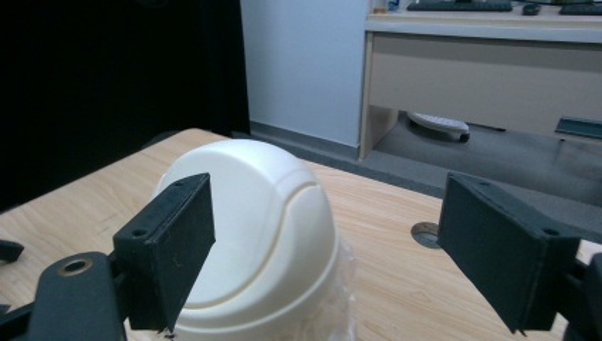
(1) Which one's nearer, the wooden desk at (482,64) or the dome at (263,235)?
Solution: the dome
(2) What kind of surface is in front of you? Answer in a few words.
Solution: A light wood-grain tabletop.
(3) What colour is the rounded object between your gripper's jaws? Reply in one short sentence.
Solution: The rounded object is white.
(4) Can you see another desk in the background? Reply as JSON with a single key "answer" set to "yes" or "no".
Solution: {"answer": "yes"}
